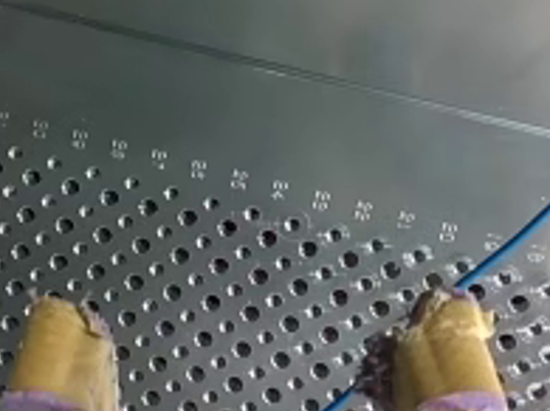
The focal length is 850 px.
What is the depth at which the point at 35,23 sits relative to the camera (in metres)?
0.392

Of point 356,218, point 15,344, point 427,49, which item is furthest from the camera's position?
point 15,344

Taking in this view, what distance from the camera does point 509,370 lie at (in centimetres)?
40.7

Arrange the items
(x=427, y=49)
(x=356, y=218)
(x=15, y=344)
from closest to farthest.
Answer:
(x=427, y=49), (x=356, y=218), (x=15, y=344)

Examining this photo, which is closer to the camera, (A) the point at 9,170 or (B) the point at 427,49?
(B) the point at 427,49

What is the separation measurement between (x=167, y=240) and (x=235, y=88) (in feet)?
0.269

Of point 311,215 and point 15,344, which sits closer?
point 311,215

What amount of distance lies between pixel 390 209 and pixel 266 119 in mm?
71

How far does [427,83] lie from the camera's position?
0.376m

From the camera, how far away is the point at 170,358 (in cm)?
42.8

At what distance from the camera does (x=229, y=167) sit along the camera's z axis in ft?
1.306

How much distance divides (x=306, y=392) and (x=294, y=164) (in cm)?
11.6

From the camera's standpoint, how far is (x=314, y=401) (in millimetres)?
428

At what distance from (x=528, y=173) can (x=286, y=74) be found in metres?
0.116

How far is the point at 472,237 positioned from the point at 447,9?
0.339 ft

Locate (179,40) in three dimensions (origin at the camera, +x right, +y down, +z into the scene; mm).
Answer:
(-44, -75, 386)

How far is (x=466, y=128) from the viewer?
379 millimetres

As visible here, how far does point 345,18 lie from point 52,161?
156mm

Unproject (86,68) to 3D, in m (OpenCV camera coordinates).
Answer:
(-0.088, -0.064, 0.395)

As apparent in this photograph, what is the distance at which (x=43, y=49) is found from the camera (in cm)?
39.5

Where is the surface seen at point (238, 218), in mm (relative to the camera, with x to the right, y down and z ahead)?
(-18, 6, 404)

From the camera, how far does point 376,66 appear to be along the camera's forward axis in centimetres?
37.7

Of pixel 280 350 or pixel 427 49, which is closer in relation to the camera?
pixel 427 49
